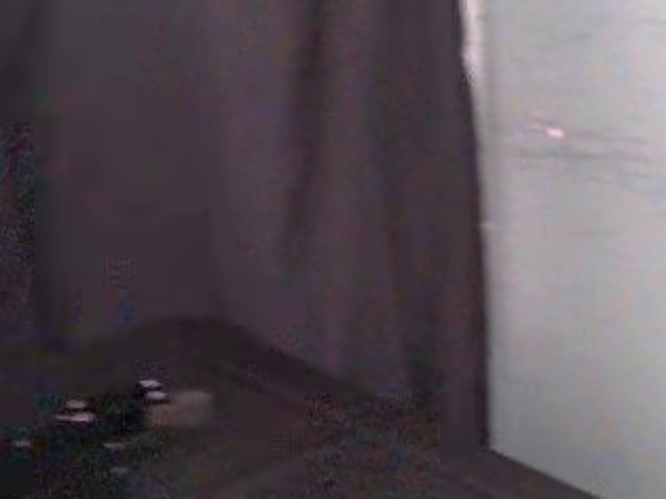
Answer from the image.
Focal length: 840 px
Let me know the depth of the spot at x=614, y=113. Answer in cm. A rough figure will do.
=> about 80cm
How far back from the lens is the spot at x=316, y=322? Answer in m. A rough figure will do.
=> about 0.96m
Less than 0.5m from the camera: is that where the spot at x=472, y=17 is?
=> no
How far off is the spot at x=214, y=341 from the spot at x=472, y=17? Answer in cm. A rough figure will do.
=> about 44cm
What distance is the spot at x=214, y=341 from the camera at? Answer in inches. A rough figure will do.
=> about 33in
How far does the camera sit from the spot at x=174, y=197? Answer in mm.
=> about 868mm
